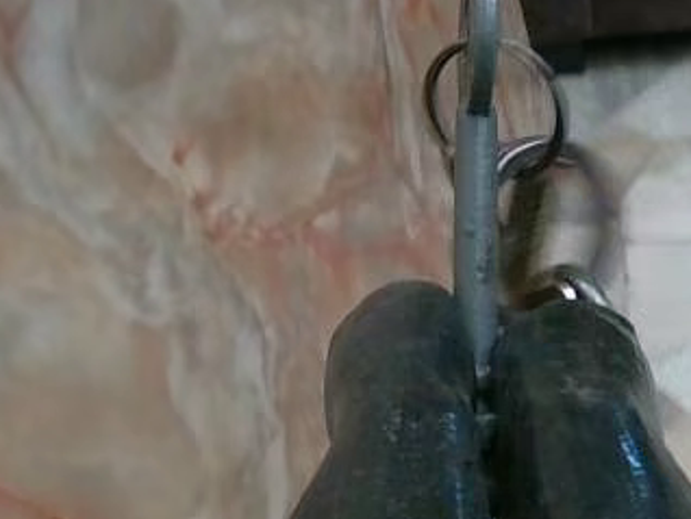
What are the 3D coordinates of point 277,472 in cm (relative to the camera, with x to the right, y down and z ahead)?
(-3.4, 10.6, 43.7)

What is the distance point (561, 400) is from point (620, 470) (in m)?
0.010

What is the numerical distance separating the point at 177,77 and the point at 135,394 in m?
0.138

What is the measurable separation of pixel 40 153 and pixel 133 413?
10.5 centimetres

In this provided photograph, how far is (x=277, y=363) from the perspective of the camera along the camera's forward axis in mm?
444

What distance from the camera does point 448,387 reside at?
0.077 meters

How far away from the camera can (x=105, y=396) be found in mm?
336

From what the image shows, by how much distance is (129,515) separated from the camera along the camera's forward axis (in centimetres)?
34.3

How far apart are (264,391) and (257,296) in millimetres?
47

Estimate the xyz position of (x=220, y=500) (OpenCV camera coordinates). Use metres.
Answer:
(-0.056, 0.108, 0.394)

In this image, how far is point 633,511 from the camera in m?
0.059

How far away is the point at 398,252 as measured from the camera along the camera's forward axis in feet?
1.915

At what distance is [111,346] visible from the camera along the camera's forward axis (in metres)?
0.342

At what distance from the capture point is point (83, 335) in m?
0.328

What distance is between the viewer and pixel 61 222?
0.325 metres

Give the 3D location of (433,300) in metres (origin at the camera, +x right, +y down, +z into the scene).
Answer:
(0.009, 0.004, 0.093)

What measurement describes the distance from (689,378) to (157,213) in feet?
2.719
